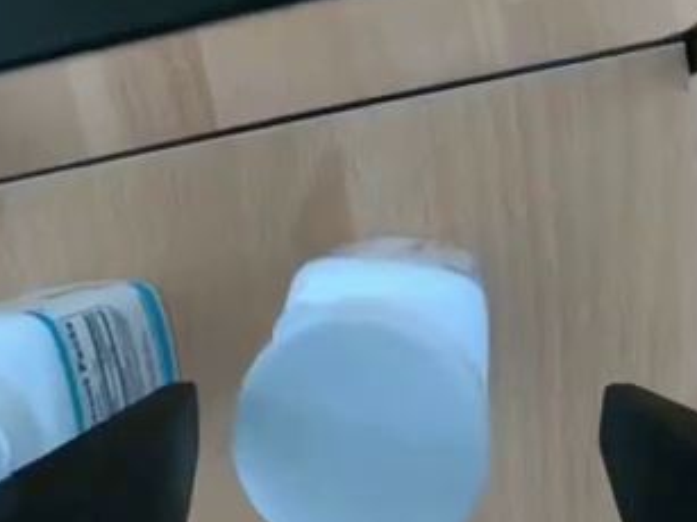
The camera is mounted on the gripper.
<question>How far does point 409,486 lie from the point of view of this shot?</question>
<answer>The camera is 0.11 meters from point 409,486.</answer>
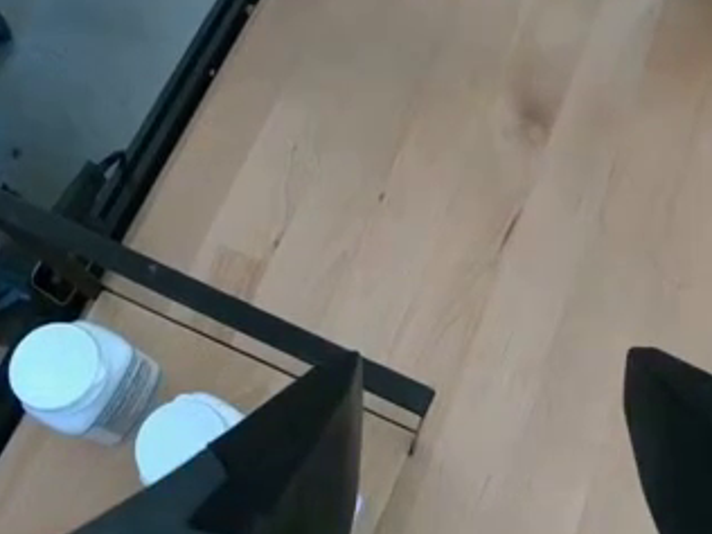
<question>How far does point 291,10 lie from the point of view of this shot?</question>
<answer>The camera is 0.56 meters from point 291,10.</answer>
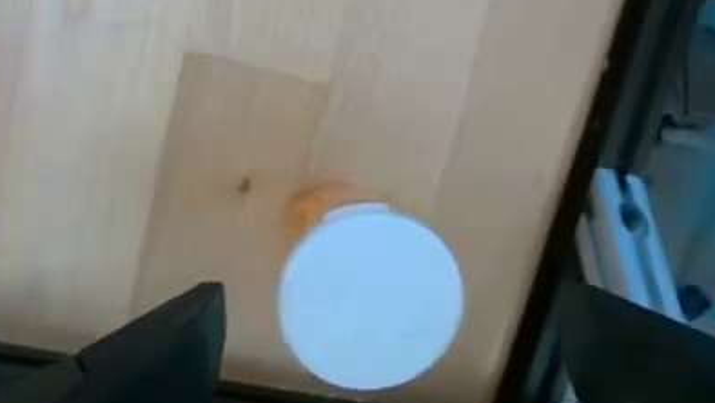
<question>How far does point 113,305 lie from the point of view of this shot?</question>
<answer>The camera is 0.20 meters from point 113,305.</answer>
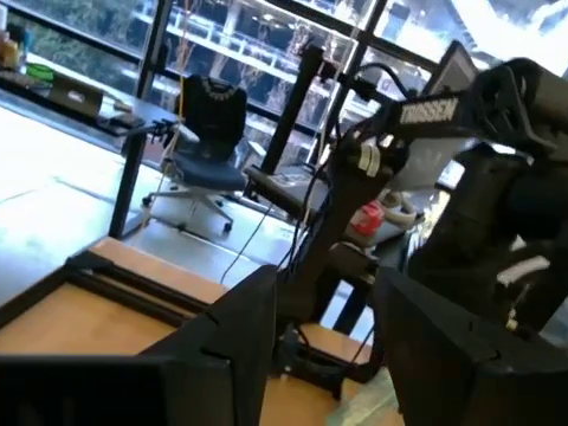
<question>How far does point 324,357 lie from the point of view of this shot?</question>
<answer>The camera is 0.71 meters from point 324,357.</answer>
